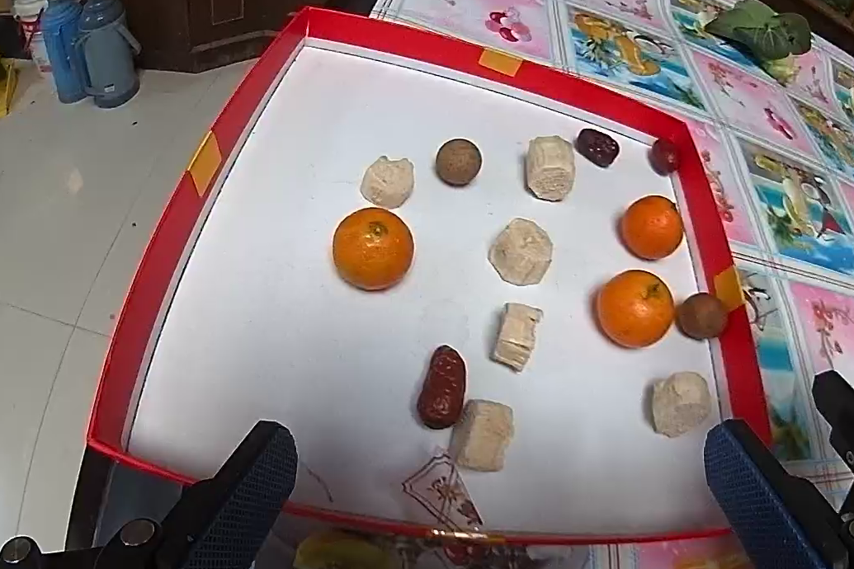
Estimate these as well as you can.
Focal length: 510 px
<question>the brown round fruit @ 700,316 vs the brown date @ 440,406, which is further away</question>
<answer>brown round fruit</answer>
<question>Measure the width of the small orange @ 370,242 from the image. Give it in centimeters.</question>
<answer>3</answer>
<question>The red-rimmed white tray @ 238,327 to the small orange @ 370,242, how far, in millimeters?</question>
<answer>64</answer>
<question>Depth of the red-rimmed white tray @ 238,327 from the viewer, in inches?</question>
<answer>7</answer>
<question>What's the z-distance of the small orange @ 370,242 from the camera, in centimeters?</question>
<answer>19</answer>
